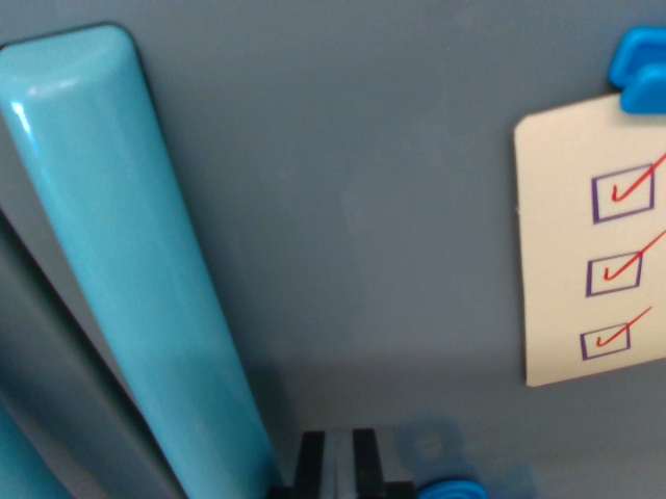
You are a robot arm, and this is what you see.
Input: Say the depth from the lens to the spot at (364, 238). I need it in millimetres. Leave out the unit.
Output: 133
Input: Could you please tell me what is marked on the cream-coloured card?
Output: It has a column of purple boxes, each with a red tick through it.
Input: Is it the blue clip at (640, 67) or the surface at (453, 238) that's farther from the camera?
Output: surface at (453, 238)
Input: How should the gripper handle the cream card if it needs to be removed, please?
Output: Hold the card gently by its edge and release whatever is holding it at the top before pulling, so it doesn't bend or tear.
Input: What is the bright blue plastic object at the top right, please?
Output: A blue clip.
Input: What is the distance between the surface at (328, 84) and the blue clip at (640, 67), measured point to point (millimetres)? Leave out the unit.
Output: 56
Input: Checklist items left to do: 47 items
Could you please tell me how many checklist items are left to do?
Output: There are 47 checklist items left to do.
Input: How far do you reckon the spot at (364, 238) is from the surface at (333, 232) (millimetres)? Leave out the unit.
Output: 7
